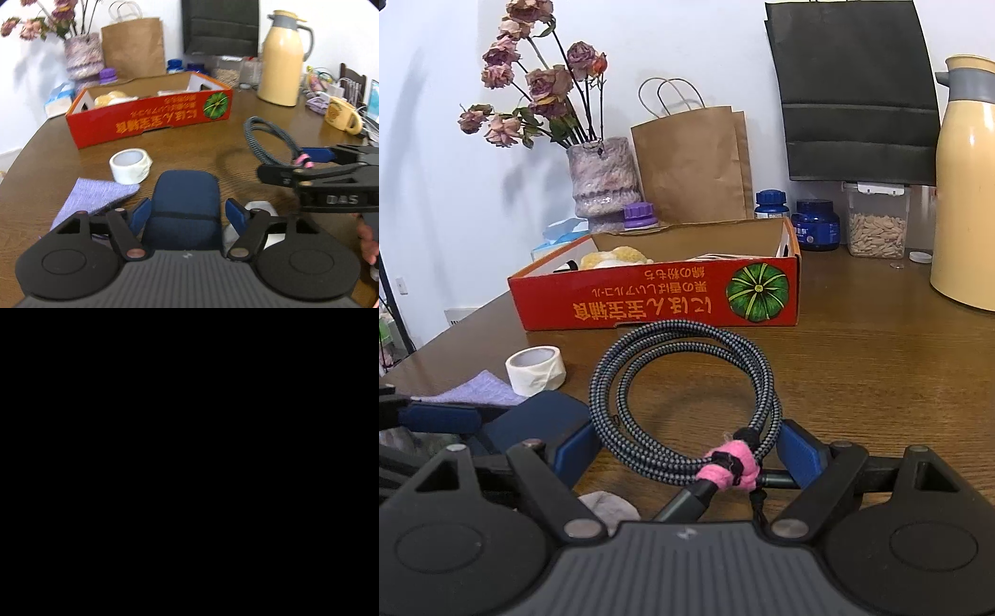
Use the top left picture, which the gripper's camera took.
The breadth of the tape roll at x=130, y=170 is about 55 mm.
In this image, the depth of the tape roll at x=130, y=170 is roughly 207 mm.
